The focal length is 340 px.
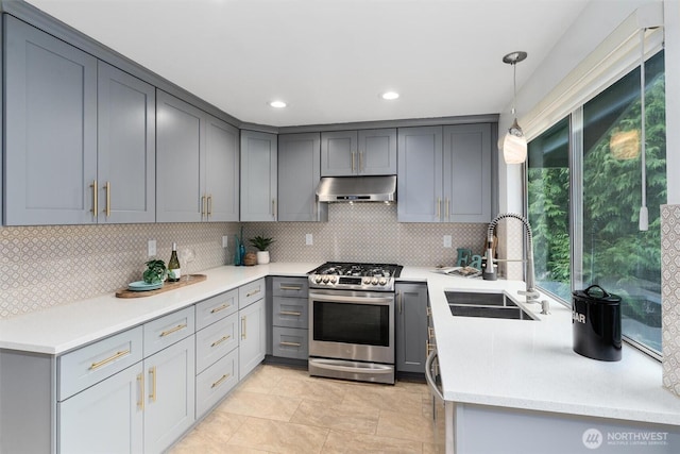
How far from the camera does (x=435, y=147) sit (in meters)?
3.20

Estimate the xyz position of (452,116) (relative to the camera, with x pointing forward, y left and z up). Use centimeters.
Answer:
(311, -101, 100)

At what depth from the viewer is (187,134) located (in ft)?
8.50

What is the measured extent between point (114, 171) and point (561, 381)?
2.29 m

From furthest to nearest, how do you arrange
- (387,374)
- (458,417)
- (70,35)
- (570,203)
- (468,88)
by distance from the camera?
1. (387,374)
2. (468,88)
3. (570,203)
4. (70,35)
5. (458,417)

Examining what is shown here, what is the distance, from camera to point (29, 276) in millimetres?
1773

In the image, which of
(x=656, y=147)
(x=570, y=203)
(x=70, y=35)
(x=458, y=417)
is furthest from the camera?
(x=570, y=203)

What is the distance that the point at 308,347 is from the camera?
307 cm

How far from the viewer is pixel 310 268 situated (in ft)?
11.3

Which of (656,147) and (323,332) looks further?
(323,332)

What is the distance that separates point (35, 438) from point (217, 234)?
7.36ft

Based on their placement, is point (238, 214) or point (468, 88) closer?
point (468, 88)

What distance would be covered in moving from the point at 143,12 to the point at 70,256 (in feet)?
4.59

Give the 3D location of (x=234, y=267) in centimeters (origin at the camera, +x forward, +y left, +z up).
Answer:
(347, 107, -41)

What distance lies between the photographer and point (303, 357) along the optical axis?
312 centimetres

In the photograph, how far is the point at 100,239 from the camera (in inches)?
85.9

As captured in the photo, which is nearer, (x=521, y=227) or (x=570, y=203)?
(x=570, y=203)

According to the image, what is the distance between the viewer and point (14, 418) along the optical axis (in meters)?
1.44

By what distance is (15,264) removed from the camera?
1.72 meters

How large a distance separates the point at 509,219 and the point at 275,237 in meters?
2.36

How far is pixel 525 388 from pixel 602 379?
28 centimetres

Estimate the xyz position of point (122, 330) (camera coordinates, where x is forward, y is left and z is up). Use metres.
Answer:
(1.66, 1.05, -0.50)

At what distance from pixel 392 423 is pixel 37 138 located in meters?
2.55
